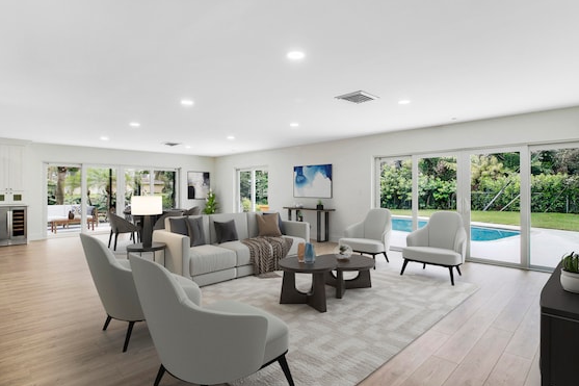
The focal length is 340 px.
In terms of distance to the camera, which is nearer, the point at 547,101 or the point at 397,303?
the point at 397,303

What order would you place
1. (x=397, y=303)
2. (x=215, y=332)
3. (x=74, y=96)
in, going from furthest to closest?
(x=74, y=96) → (x=397, y=303) → (x=215, y=332)

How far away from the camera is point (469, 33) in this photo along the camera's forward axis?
8.52ft

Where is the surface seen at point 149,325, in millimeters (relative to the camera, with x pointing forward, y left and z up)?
(2080, 840, -793)

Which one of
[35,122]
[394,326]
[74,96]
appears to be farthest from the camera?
[35,122]

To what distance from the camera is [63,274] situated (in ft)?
16.8

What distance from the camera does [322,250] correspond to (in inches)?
272

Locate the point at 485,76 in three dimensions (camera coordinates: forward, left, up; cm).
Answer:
(353, -206, 122)

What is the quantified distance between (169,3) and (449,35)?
81.0 inches

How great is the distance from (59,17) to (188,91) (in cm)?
180

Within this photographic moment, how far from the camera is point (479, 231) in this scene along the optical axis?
5.81 m

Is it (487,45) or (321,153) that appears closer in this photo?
(487,45)

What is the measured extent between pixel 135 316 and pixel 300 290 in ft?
6.19

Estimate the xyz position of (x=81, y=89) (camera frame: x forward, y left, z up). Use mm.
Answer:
(4142, 2463, 1222)

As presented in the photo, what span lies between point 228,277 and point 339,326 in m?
2.04

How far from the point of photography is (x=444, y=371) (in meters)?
2.33

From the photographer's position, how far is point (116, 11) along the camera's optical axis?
2.34m

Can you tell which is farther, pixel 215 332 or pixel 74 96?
pixel 74 96

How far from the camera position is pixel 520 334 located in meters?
2.90

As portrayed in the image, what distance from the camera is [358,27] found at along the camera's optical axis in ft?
8.30

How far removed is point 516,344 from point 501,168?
3.63 metres

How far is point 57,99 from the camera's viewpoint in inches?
180

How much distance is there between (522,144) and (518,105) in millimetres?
821
